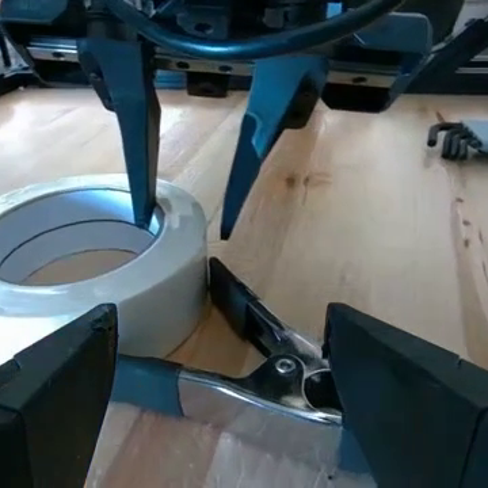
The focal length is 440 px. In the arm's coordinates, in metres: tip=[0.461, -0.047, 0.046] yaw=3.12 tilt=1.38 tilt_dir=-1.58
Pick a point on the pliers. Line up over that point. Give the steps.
Pliers: at (271, 373)
Spot straight below the gripper: (230, 454)
Error right in the image: about 0.014 m
Error up in the image: about 0.012 m
Image right, in the arm's axes = (cos(yaw), sin(yaw)) = (cos(3.12), sin(3.12)) = (-1.000, 0.022)
Image up, in the arm's axes = (-sin(yaw), cos(yaw)) = (-0.022, -1.000)
Move = error right * image right + error up * image up = 0.014 * (-1.000, 0.022) + 0.012 * (-0.022, -1.000) = (-0.014, -0.012) m
Goal = tip + move = (0.461, -0.047) + (-0.014, -0.012) = (0.447, -0.059) m
Distance to move = sqrt((-0.014)^2 + (-0.012)^2) = 0.018 m
Already lined up (within 0.02 m)? 0.018 < 0.02, so yes
